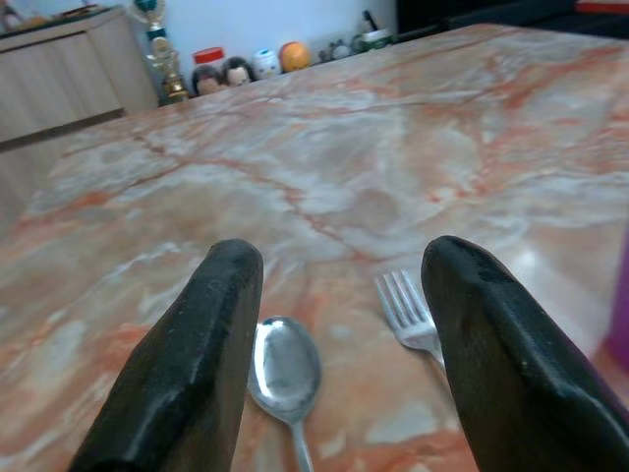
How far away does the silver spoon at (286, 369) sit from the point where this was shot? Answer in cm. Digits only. 21.2
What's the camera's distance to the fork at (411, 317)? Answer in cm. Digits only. 24.1
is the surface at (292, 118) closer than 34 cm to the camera no
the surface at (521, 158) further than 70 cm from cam no
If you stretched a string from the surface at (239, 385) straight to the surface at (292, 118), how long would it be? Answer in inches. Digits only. 21.4
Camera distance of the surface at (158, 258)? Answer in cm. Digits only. 35.0
